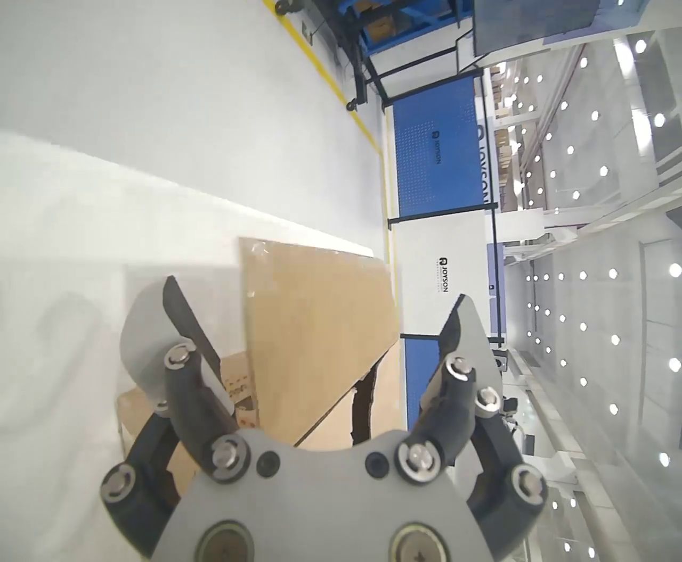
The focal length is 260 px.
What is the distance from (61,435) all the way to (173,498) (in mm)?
180

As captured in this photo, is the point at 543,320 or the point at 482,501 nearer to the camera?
the point at 482,501

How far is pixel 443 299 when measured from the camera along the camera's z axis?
2.790m

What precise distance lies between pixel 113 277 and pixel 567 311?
6.813 m

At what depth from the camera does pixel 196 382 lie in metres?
0.075

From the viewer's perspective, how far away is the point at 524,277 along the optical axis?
5.532m

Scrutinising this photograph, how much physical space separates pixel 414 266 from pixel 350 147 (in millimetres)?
1485

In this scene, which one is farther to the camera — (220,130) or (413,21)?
(413,21)

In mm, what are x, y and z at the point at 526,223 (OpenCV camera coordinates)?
(3249, -1008, 3998)

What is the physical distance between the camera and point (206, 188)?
0.969m

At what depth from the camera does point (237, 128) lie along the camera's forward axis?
110.4 cm

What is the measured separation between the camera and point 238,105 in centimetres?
110.6

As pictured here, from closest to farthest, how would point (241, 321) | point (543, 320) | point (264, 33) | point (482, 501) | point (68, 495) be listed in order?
1. point (482, 501)
2. point (68, 495)
3. point (241, 321)
4. point (264, 33)
5. point (543, 320)

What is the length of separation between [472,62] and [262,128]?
2224 millimetres

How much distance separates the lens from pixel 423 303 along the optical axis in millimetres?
2914

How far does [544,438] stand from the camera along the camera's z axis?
15.178 ft

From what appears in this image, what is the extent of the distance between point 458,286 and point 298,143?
2.157 m

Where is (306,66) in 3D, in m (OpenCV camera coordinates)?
(-0.131, -1.433, 1.605)

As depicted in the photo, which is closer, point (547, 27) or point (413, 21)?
point (547, 27)

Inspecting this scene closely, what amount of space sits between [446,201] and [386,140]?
3.593 feet

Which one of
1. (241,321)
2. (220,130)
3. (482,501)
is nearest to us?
(482,501)

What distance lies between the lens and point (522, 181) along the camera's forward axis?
5.274 m

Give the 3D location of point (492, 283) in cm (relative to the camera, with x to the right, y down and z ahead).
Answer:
(172.3, -1.6, 260.3)
